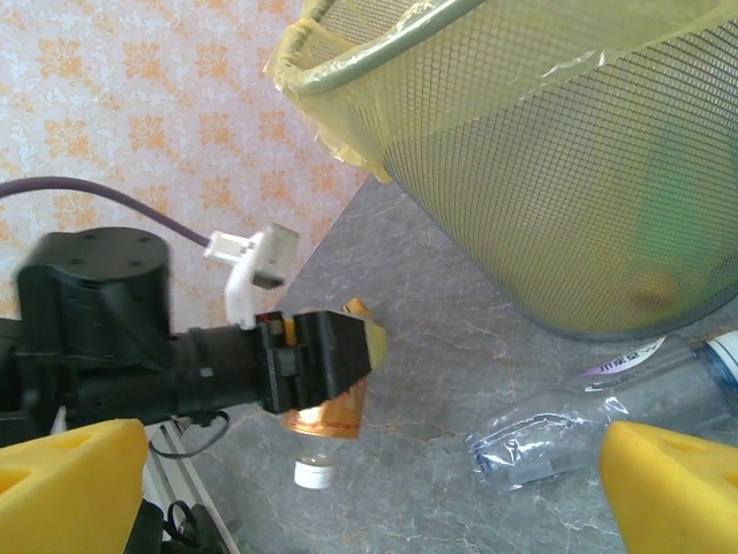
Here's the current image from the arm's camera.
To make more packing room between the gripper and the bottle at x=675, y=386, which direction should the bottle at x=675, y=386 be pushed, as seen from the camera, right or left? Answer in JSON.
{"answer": "right"}
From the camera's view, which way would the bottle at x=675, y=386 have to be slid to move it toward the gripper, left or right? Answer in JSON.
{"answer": "left"}
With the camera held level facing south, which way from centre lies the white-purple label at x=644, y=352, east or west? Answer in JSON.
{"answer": "west"}
